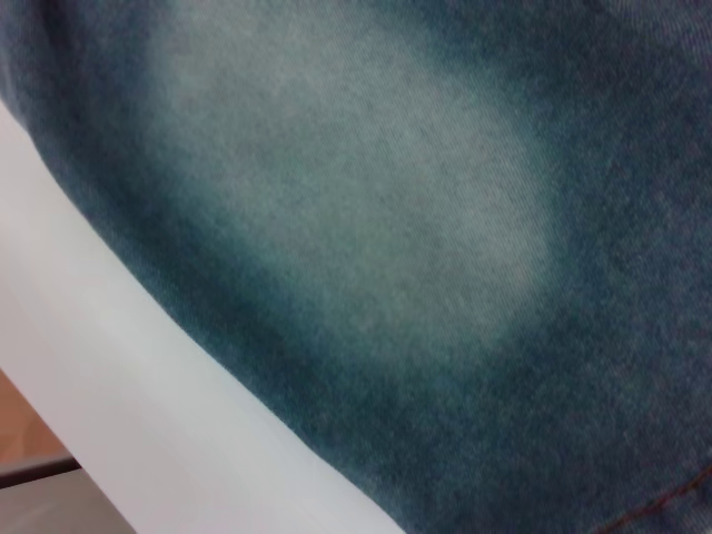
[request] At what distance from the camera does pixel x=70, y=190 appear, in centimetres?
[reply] That's 25.3 cm.
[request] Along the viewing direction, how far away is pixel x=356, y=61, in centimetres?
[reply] Estimated at 23.3 cm.
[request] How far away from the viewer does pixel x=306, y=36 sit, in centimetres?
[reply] I'd say 24.0 cm.
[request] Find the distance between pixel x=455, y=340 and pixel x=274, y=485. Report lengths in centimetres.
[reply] Straight line: 8.4 cm.
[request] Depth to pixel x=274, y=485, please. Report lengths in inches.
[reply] Roughly 9.4 in.
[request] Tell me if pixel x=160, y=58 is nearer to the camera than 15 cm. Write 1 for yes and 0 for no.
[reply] 0
